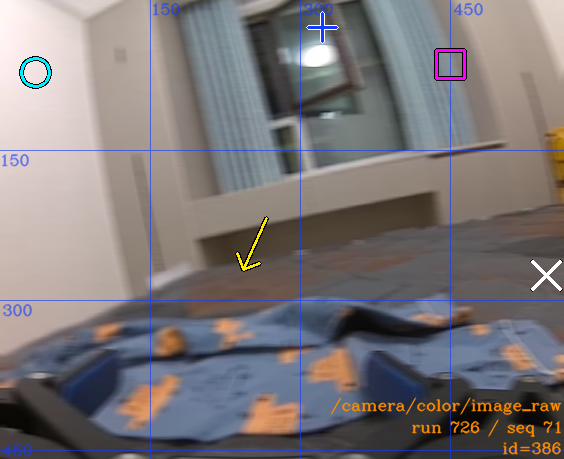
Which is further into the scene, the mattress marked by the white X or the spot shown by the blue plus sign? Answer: spot shown by the blue plus sign
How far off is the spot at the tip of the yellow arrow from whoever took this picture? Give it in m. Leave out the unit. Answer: 1.35
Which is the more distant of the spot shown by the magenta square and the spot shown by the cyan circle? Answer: spot shown by the magenta square
